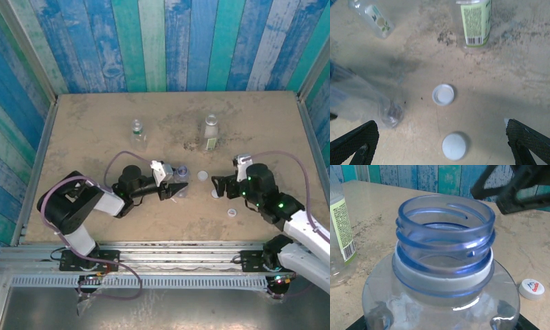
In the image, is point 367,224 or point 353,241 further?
point 367,224

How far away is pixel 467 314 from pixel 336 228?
0.213 metres

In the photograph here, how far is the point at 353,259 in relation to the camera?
27.6cm

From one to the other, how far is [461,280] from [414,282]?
0.065ft

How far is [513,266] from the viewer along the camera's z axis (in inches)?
12.89

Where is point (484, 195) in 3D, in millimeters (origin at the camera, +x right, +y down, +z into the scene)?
(55, -65, 236)

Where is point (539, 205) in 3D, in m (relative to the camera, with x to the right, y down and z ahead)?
(0.074, -0.031, 0.142)

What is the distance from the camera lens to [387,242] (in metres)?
0.369

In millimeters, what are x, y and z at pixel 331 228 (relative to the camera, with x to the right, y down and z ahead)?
(-130, -22, 228)

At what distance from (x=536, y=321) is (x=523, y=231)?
0.247 metres

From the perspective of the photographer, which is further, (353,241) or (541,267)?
(541,267)

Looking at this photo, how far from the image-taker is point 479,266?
85 millimetres

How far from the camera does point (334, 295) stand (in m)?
0.255

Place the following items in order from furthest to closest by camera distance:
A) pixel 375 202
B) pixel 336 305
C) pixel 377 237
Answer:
1. pixel 375 202
2. pixel 377 237
3. pixel 336 305

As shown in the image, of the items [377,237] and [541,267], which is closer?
[541,267]

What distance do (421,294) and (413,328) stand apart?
16 millimetres

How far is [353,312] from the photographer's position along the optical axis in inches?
9.27

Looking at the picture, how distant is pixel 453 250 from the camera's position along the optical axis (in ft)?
0.263

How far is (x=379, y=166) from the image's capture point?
726mm

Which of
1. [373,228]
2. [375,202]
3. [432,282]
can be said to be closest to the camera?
[432,282]

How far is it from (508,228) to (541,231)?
78 mm

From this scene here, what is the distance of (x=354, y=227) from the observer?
16.22 inches

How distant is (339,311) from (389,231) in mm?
206
